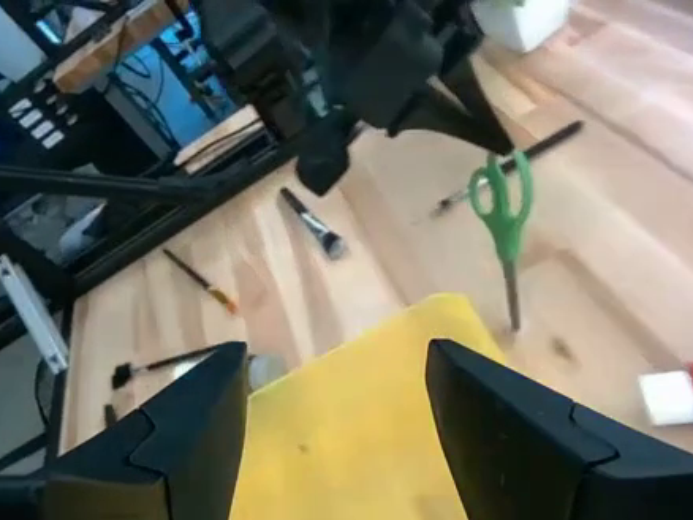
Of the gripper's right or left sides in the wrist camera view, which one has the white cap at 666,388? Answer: right
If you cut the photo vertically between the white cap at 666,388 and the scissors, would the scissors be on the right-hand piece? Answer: no
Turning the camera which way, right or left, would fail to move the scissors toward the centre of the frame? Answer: left
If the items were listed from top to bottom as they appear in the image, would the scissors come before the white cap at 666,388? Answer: yes
